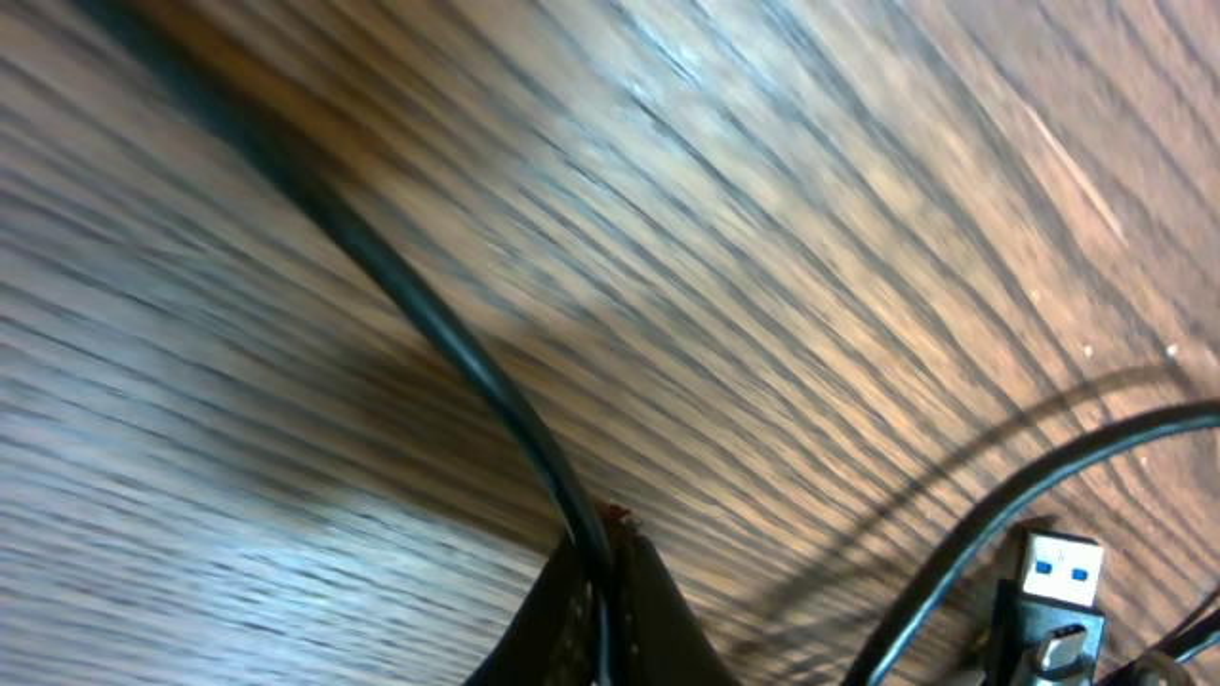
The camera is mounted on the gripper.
How wide should I open the fingers to get around the small connector at (x=1060, y=568) in millimetres? Tell me briefly. -> Around 14 millimetres, I'd say.
From where this photo was taken, how far away is the small connector at (x=1060, y=568) in millimetres? Tell me briefly. -> Roughly 117 millimetres.
